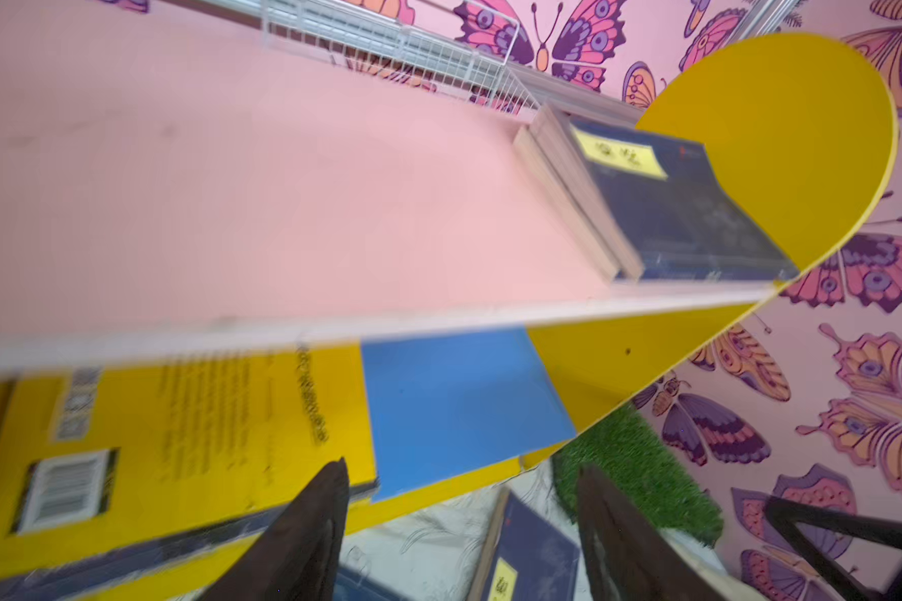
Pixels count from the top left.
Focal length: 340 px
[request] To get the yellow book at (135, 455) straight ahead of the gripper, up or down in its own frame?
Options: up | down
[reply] down
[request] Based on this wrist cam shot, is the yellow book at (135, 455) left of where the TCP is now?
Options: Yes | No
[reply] Yes
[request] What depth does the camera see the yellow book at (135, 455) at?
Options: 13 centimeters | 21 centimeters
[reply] 21 centimeters
